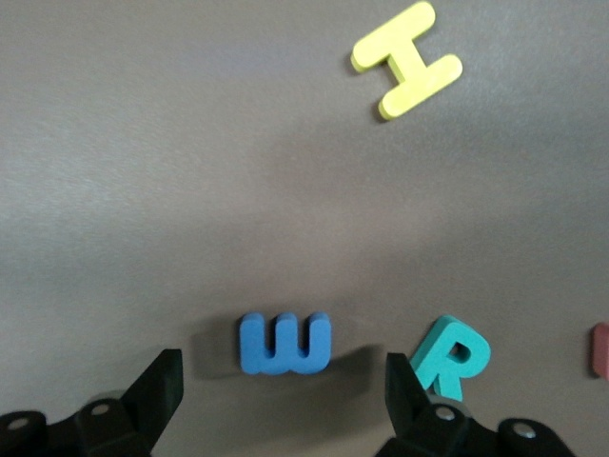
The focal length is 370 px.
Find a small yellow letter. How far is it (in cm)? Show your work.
Location: (390, 43)
Edges: (384, 24), (429, 96)
Size in pixels = √((429 - 384)² + (96 - 24)²) = 85 px
Real size ≈ 2.9 cm
Distance = focal length × real size / size in pixels = 370 × 2.9 / 85 = 12.6 cm
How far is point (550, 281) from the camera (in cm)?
15.5
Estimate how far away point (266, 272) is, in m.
0.151
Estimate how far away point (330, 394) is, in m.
0.162
